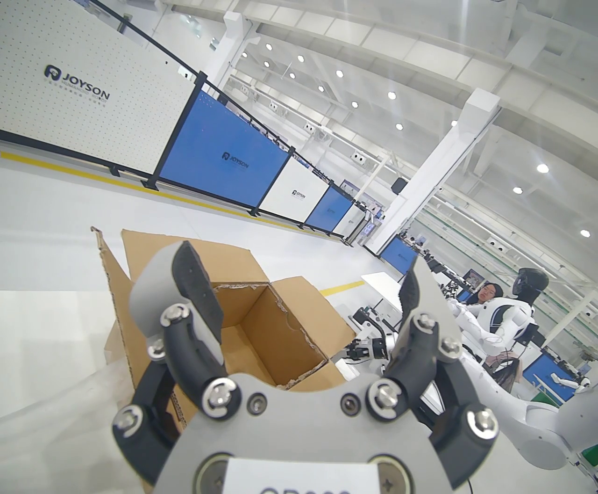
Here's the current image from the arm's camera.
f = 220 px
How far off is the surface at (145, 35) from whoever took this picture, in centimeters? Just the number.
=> 149.1
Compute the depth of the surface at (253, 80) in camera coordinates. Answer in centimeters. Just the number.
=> 874.4
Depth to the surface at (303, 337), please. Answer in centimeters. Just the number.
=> 50.3
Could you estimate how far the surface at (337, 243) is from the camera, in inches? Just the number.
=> 238.9
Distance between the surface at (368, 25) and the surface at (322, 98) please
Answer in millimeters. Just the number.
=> 2825
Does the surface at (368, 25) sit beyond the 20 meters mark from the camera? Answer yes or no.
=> No.
